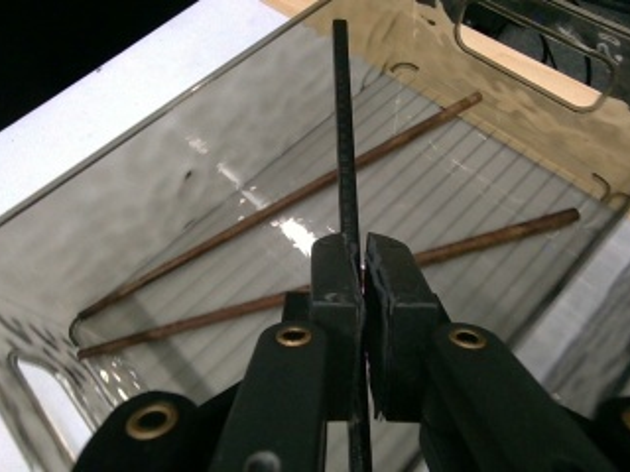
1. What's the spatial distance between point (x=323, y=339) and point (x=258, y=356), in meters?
0.011 m
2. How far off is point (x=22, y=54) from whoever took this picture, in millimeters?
316 mm
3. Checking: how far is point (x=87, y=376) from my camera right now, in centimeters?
19.0 cm
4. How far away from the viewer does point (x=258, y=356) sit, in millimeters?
63 mm
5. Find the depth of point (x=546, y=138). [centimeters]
23.4 cm
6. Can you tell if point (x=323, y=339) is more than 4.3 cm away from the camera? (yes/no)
yes
